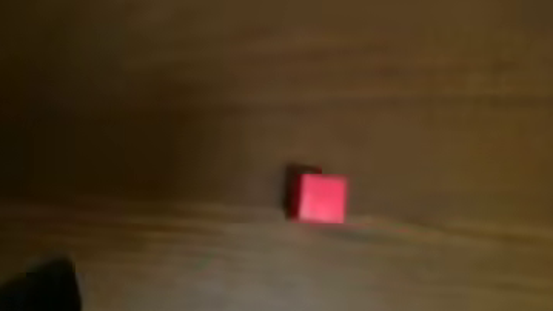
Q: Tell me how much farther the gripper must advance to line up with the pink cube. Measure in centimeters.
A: roughly 16.4 cm
